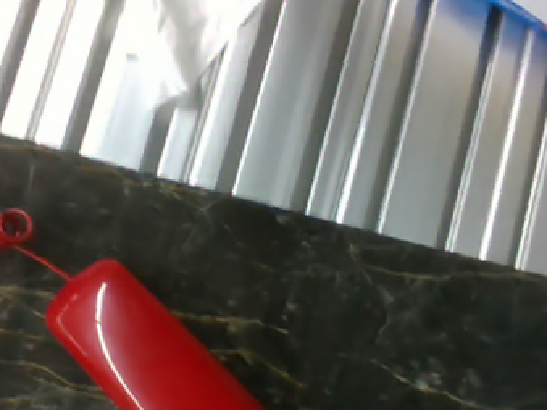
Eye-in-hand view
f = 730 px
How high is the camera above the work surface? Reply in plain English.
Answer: It's 35.9 cm up.
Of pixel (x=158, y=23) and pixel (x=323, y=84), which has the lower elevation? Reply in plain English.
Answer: Pixel (x=323, y=84) is lower.
